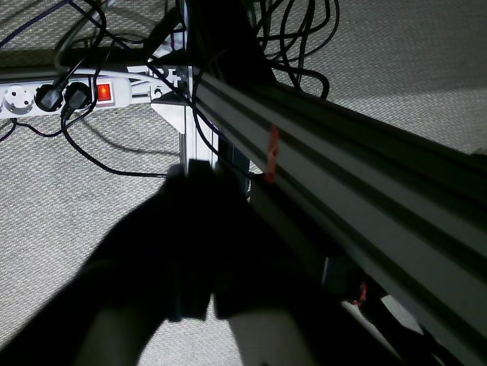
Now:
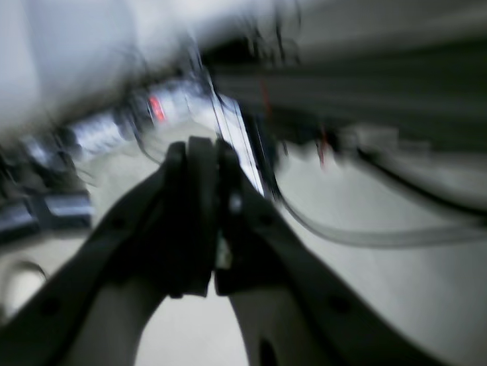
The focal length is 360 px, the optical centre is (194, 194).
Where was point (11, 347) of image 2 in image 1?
on the gripper
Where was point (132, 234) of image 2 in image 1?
on the gripper
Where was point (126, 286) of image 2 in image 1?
on the gripper
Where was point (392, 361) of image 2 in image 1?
on the gripper
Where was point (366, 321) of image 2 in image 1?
on the gripper
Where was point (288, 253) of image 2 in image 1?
on the gripper
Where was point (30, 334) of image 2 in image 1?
on the gripper
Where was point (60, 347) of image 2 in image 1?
on the gripper
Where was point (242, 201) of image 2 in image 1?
on the gripper
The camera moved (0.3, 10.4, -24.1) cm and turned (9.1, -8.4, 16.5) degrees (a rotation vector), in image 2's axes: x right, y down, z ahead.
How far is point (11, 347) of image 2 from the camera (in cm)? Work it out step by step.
Same point in image 1: it moves with the camera, so can't triangulate
Depth by eye ≈ 5.5 cm
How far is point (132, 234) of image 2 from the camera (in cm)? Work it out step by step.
Same point in image 1: it moves with the camera, so can't triangulate
Depth by eye ≈ 8.2 cm
